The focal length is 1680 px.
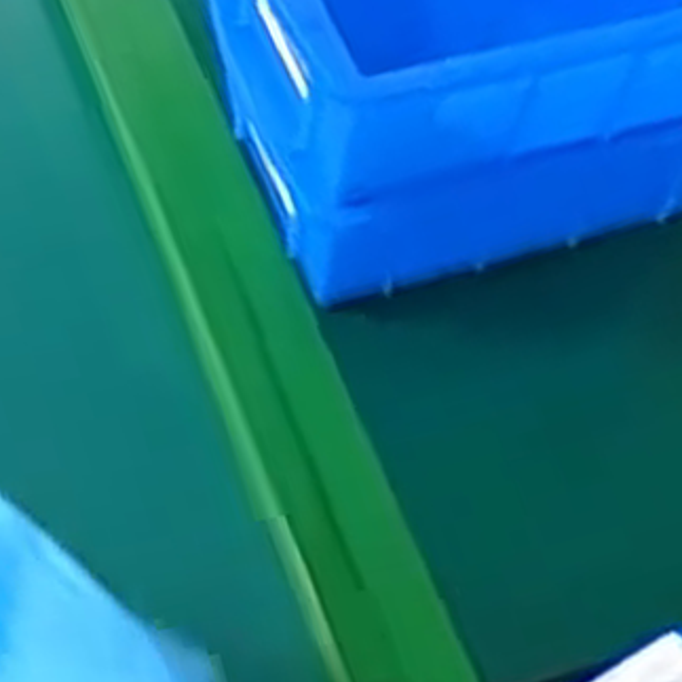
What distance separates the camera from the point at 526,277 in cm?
49.6

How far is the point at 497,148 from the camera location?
0.44 meters

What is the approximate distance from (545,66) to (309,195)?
2.89 inches

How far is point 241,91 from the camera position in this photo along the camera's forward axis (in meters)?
0.48

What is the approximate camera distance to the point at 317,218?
44.7 cm

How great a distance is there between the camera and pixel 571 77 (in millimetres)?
420

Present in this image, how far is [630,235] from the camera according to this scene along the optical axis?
19.95 inches

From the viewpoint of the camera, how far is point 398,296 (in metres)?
0.48

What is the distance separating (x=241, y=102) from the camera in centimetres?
48.1

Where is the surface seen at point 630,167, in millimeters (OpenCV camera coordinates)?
(80, -48, 476)

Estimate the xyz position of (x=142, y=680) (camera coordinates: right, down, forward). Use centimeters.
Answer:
(-3.5, 6.1, 30.1)

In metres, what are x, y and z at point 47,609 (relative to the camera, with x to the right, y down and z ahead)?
(-0.052, 0.047, 0.294)

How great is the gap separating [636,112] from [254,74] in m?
0.10

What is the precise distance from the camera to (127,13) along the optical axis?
25.81 inches
